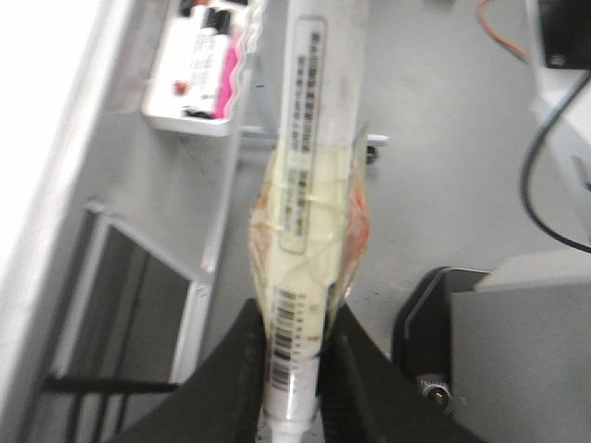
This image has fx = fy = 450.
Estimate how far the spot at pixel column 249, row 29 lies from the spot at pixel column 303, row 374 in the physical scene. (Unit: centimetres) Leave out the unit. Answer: 46.8
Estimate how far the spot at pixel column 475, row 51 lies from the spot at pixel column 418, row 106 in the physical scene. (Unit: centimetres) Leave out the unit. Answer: 23.4
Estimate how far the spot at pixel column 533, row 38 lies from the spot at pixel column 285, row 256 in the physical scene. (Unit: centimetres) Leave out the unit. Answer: 39.4
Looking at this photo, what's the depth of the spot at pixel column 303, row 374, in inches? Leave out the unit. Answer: 4.0
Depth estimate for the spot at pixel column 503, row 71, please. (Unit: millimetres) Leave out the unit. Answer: 1209
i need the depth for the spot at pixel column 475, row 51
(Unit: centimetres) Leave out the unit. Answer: 124.2
